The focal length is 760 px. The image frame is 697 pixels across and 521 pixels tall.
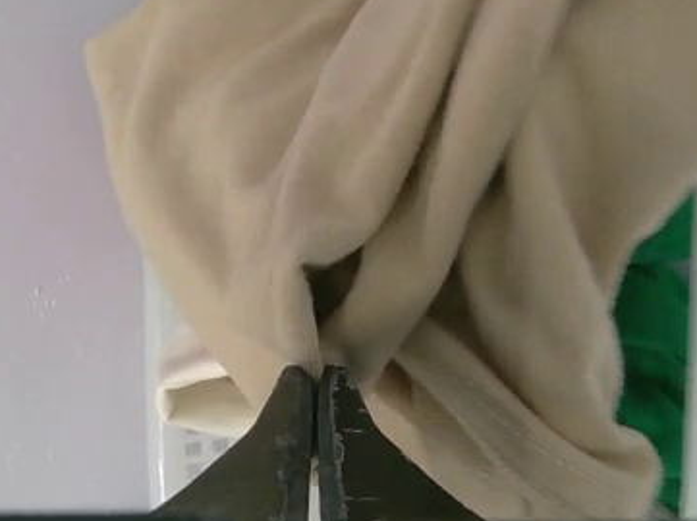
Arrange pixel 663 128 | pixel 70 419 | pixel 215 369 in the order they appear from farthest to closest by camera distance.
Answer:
pixel 70 419 > pixel 215 369 > pixel 663 128

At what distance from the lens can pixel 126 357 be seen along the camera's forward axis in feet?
1.213

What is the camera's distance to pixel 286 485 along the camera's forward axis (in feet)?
0.282

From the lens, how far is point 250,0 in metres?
0.236

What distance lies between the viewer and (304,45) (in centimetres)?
22.0

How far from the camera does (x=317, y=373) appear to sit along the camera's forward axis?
139 mm

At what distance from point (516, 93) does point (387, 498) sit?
3.49 inches

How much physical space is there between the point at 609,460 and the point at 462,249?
0.051m

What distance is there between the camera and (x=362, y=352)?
15.1cm

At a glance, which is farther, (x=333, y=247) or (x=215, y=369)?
(x=215, y=369)

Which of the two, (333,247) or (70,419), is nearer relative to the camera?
(333,247)

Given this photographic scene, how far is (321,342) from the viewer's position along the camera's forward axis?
0.152 metres

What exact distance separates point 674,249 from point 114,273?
0.249 meters

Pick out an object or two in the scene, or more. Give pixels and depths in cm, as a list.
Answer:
- green shirt (651,363): 25.3 cm
- crumpled tan t-shirt (473,112): 14.3 cm

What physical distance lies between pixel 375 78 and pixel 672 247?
137mm

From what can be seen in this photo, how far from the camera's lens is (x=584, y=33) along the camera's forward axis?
151 millimetres

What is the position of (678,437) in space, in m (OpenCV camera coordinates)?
(0.102, 0.055, 0.234)

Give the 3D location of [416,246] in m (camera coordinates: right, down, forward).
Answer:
(0.013, -0.003, 0.149)
